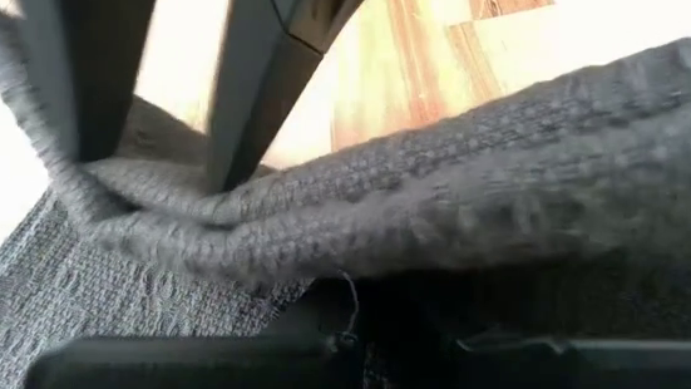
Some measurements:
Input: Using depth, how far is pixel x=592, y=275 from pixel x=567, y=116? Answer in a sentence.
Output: Measured in 3D, the distance from pixel x=592, y=275 to pixel x=567, y=116 is 41 mm.
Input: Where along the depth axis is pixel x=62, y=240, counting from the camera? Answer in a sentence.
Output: Relative to the camera, pixel x=62, y=240 sits at a depth of 127 mm.
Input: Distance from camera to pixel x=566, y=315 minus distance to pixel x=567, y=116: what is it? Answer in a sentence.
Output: Pixel x=566, y=315 is farther from the camera than pixel x=567, y=116 by 22 mm.
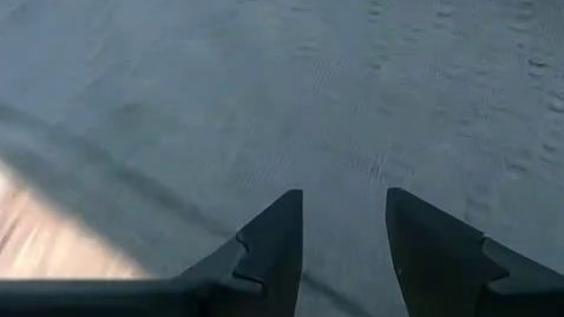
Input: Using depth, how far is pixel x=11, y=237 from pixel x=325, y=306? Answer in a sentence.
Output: Measured in 3D, the distance from pixel x=11, y=237 to pixel x=325, y=306 is 120 mm.
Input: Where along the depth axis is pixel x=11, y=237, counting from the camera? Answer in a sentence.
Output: Relative to the camera, pixel x=11, y=237 sits at a depth of 153 mm.
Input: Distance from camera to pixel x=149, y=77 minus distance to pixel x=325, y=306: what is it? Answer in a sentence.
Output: Pixel x=149, y=77 is farther from the camera than pixel x=325, y=306 by 53 mm.
